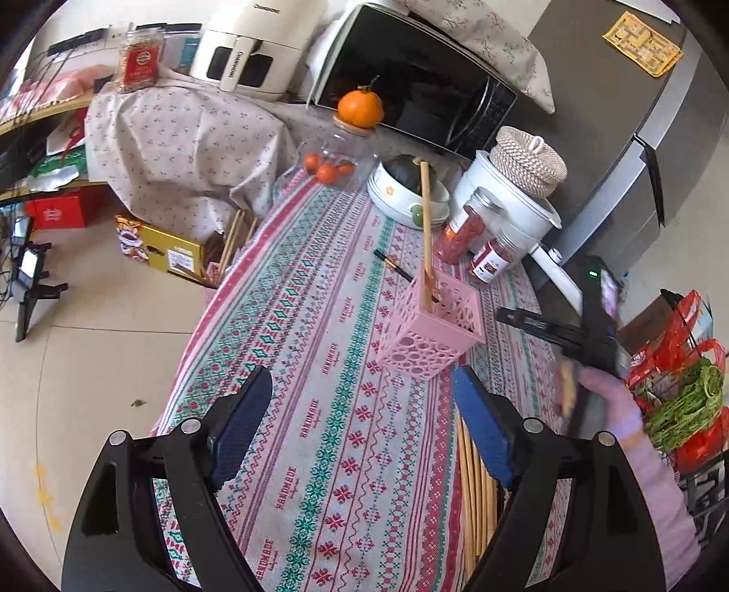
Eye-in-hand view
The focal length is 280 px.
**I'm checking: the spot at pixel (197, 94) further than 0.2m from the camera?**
yep

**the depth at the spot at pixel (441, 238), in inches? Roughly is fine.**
roughly 19in

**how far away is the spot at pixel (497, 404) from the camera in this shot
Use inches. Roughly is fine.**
roughly 3in

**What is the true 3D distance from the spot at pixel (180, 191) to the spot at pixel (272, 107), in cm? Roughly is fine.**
roughly 29cm

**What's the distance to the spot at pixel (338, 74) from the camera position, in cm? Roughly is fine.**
roughly 41cm

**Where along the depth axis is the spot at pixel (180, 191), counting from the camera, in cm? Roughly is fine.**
roughly 52cm

